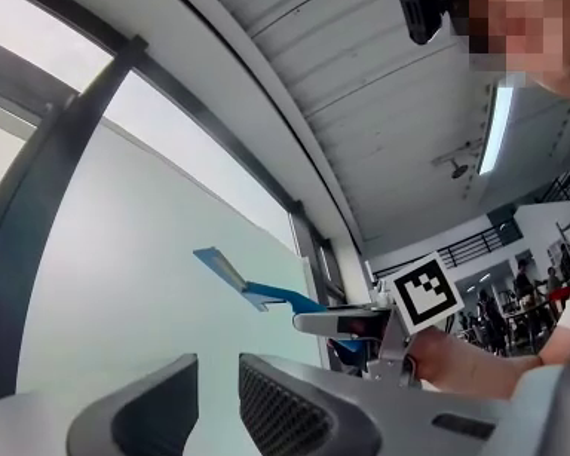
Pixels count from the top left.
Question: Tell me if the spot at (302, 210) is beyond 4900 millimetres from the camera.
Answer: No

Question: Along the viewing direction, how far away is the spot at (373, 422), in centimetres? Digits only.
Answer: 4.9

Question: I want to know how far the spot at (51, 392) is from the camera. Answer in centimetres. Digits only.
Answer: 18.3

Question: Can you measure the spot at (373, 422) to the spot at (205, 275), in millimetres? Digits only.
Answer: 728

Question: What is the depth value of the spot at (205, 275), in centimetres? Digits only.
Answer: 70.8

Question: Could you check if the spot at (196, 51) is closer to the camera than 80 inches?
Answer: Yes

